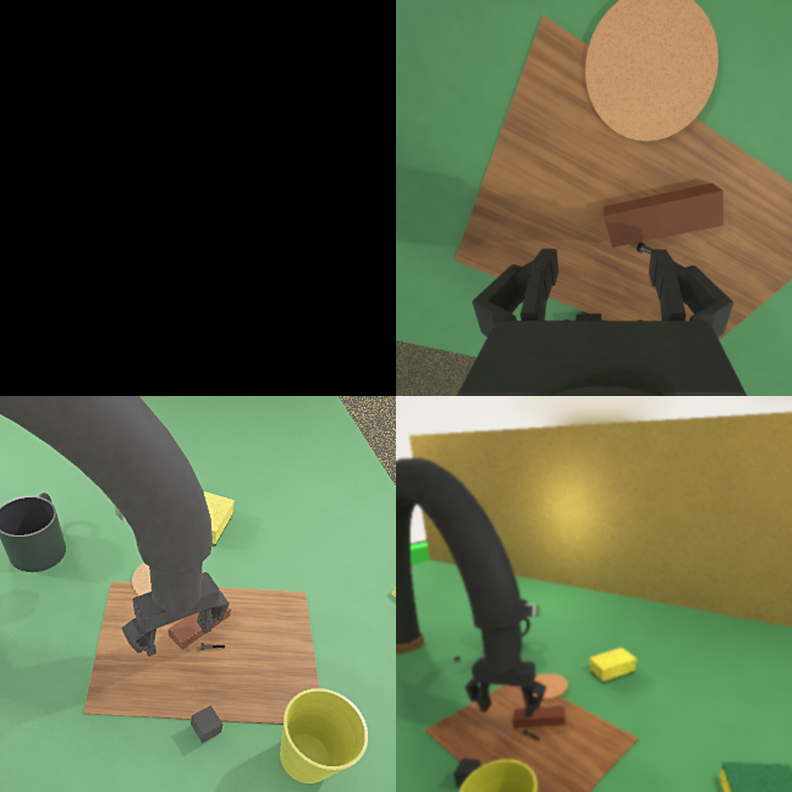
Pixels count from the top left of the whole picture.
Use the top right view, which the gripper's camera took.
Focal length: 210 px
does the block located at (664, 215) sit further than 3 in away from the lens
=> Yep.
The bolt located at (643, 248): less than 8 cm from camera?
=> Nope.
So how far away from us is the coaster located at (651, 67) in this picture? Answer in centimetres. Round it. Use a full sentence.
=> The range from the camera to the coaster located at (651, 67) is 14 cm.
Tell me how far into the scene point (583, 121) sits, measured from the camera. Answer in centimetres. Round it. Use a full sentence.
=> Point (583, 121) appears at a camera distance of 16 cm.
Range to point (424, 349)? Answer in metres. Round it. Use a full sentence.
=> Seen from the camera, point (424, 349) lies at a depth of 1.32 m.
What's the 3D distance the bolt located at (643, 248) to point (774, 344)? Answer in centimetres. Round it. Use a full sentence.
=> Between the bolt located at (643, 248) and point (774, 344), the distance is 23 cm.
